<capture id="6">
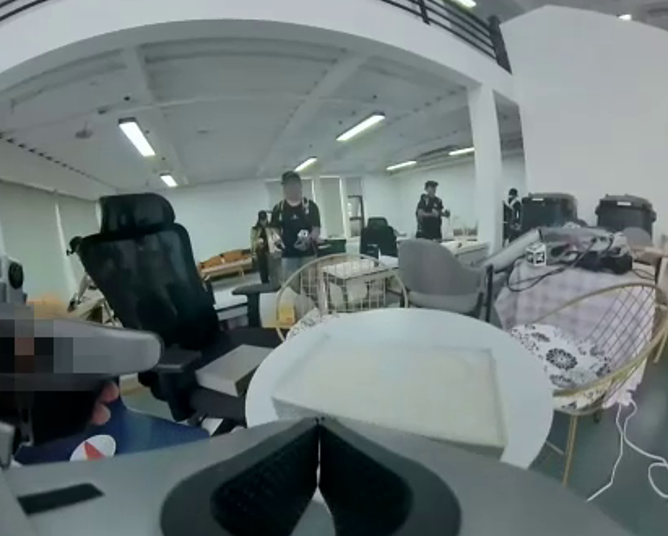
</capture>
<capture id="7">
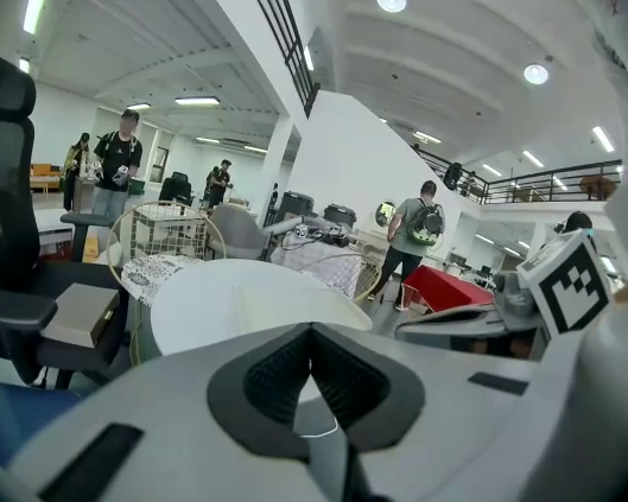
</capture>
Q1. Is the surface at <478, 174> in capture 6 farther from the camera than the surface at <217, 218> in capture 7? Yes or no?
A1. Yes

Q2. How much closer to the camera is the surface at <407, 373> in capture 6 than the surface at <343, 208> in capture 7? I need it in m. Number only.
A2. 2.91

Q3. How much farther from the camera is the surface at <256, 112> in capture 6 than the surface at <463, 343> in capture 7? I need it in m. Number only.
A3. 3.11

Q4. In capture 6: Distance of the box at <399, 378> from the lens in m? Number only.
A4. 0.25

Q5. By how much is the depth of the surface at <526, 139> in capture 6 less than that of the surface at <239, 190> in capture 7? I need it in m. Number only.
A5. 2.75

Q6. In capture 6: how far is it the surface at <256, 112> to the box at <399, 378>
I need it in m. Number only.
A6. 3.98

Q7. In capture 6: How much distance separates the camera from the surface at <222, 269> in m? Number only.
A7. 5.75

